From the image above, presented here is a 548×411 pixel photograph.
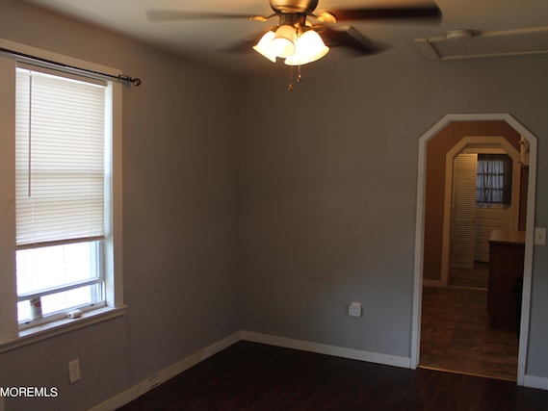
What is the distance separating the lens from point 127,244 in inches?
127

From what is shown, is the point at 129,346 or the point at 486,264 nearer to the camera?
the point at 129,346

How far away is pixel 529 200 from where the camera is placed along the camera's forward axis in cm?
352

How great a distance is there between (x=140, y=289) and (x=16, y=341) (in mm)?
929

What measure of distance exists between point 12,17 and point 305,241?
2.72 metres

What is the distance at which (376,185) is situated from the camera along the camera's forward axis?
3.99 meters

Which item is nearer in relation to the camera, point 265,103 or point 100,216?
point 100,216

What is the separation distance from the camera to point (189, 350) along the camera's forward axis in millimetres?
3889

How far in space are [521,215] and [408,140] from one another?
16.6 feet

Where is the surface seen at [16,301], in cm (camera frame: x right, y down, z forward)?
(-134, 50, 255)

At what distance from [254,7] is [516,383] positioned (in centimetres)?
321

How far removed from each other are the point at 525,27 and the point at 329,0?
1234 millimetres

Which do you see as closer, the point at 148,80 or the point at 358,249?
the point at 148,80

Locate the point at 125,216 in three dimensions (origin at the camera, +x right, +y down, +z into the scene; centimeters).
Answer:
(-97, 7, 321)

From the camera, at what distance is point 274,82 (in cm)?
432

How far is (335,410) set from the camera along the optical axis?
3228 mm

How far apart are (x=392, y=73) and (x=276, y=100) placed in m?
1.01

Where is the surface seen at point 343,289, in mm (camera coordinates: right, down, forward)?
(585, 707, 4150)

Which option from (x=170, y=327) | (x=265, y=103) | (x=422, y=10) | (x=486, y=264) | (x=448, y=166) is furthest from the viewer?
(x=486, y=264)

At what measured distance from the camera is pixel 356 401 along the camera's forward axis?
3.35 metres

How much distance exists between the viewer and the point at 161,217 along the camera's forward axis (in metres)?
3.53

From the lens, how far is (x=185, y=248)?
12.5ft

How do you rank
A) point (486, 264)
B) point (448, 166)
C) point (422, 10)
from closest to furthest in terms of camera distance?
point (422, 10), point (448, 166), point (486, 264)
